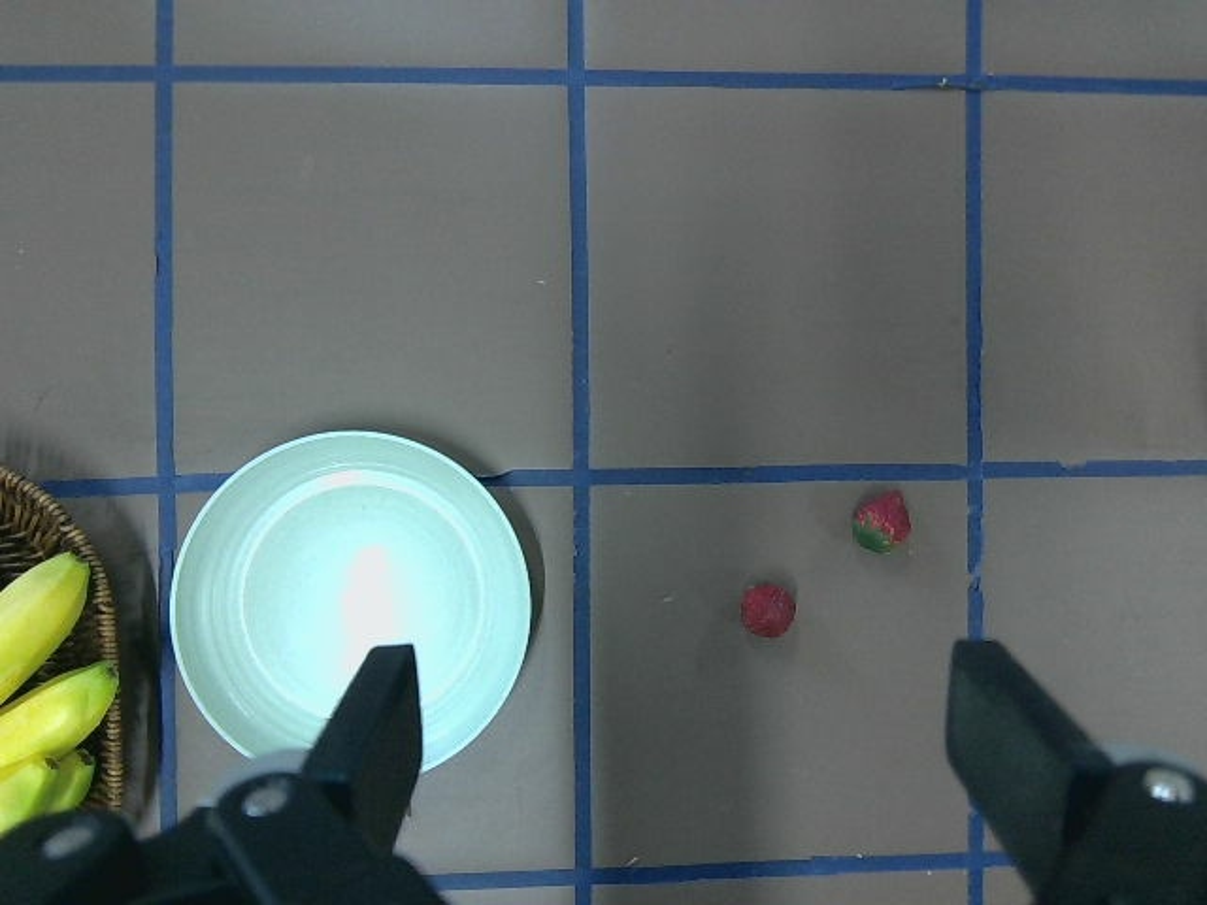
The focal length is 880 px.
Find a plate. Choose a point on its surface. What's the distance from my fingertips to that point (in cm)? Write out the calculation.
Where the fingertips would meet: pixel (682, 663), depth: about 15.9 cm
Plate: pixel (349, 542), depth: about 50.3 cm
Forward = object depth - fingertip depth = 50.3 - 15.9 = 34.4 cm
Right of the fingertips: about -16.5 cm
Down from the fingertips: about 1.4 cm
Total distance = sqrt(forward^2 + right^2 + down^2) = sqrt(34.4^2 + (-16.5)^2 + 1.4^2) = 38.2 cm
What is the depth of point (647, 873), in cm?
51.9
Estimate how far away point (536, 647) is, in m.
0.514
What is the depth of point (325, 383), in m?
0.505
